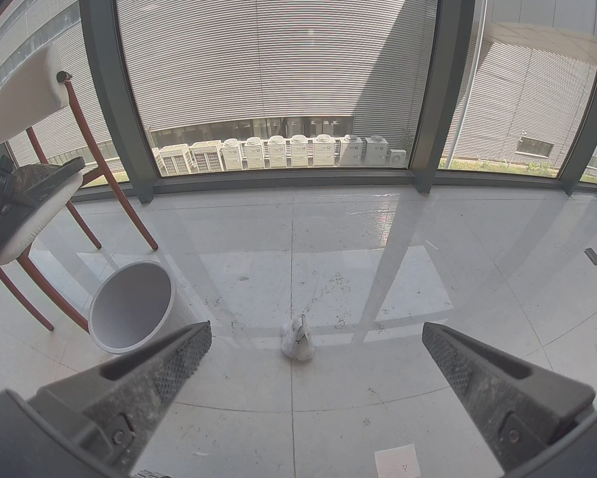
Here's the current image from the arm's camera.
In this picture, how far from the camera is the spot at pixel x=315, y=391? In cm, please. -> 48.6 cm
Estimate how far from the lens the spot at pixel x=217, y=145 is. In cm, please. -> 100.8 cm
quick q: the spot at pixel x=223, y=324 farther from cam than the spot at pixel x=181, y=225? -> no
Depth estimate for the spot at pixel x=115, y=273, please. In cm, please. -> 47.9 cm
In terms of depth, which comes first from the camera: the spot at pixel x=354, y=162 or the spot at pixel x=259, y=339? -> the spot at pixel x=259, y=339
